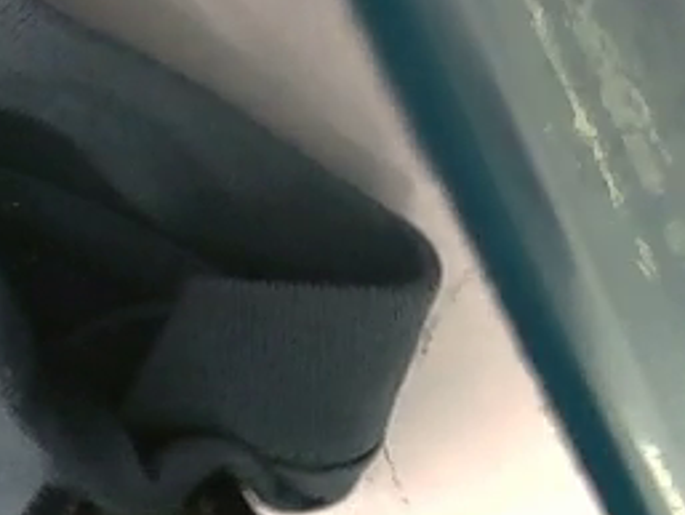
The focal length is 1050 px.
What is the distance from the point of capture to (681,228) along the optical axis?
126 mm

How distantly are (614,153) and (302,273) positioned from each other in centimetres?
3.7

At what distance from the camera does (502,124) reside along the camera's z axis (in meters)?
0.122

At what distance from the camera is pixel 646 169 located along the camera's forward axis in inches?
4.86

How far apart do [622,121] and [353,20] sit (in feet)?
0.102

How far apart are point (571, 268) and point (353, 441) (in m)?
0.033

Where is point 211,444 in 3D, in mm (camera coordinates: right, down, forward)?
(-16, 23, 127)

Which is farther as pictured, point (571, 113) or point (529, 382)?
point (529, 382)

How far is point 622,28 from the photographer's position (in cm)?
11.7

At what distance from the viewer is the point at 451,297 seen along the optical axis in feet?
0.447

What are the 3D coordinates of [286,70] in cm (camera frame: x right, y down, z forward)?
(-0.7, -2.1, 12.2)

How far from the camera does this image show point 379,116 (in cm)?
12.4

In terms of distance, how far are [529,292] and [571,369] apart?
0.012 metres

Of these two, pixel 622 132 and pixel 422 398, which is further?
pixel 422 398

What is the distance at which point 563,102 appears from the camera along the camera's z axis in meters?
0.120

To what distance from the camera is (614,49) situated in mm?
118

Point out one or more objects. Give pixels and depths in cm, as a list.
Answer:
- pale blue plastic tub [561, 214]: 12.6 cm
